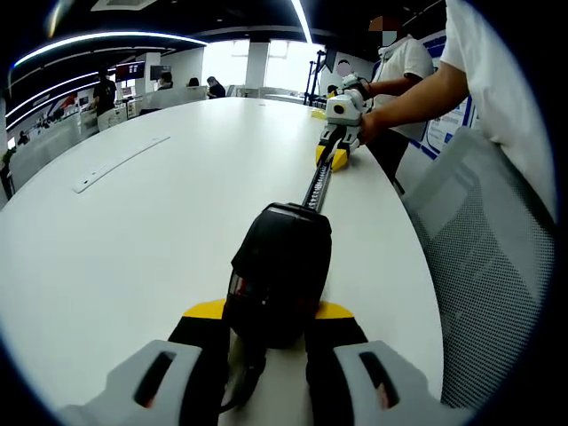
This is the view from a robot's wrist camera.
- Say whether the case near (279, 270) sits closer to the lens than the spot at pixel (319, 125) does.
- Yes.
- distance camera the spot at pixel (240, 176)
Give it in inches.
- 11.1 inches.
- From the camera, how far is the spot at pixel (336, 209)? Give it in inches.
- 9.8 inches.
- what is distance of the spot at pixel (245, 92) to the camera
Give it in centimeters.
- 440.4 centimeters.
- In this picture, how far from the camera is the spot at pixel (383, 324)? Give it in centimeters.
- 12.5 centimeters.
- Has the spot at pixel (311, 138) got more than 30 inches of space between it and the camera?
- No.
